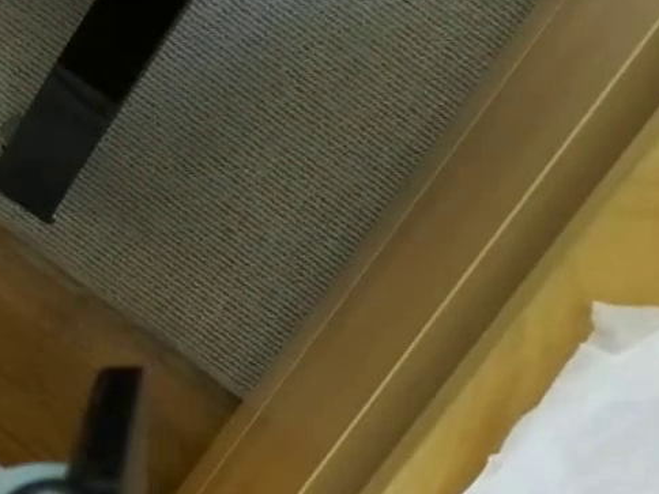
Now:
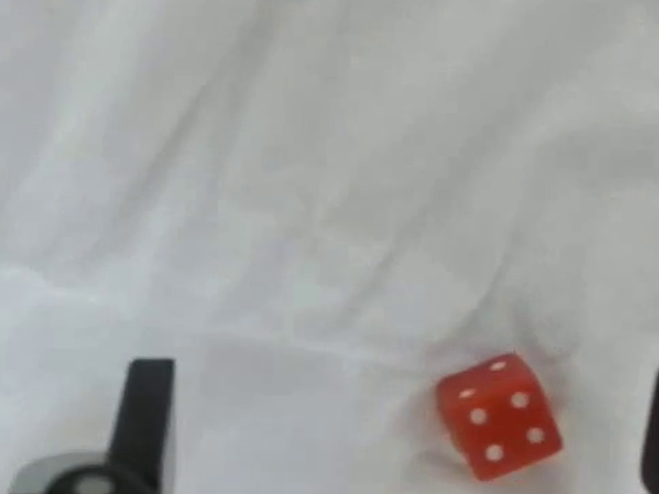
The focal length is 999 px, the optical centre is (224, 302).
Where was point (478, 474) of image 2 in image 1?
out of view
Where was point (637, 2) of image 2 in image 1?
out of view
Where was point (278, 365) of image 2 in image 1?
out of view
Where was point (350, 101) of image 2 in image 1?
out of view
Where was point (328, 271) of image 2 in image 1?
out of view
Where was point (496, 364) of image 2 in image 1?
out of view
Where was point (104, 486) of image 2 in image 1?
on the gripper
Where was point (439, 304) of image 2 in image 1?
out of view
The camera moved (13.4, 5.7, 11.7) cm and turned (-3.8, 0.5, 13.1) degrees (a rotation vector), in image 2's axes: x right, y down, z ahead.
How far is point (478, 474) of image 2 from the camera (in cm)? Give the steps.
Same point in image 1: out of view, so can't triangulate
Depth ~ 17.2 cm
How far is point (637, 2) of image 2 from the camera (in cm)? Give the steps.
Same point in image 1: out of view, so can't triangulate
Depth ~ 16.1 cm
